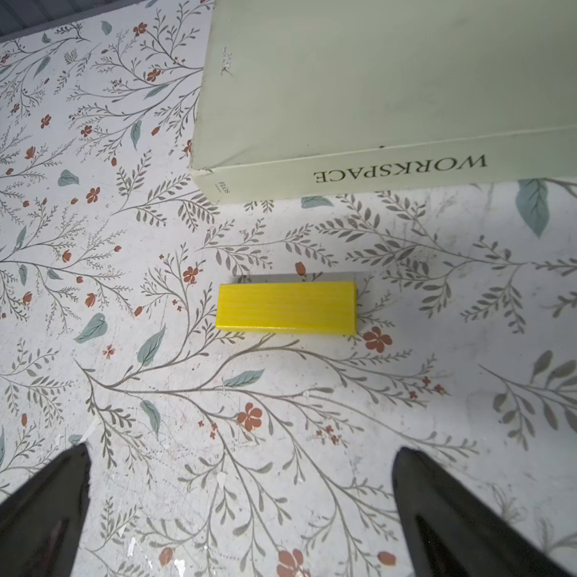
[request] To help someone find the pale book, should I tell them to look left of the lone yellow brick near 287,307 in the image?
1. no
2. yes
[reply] 1
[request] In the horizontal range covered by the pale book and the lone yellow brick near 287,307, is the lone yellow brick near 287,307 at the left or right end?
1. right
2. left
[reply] 2
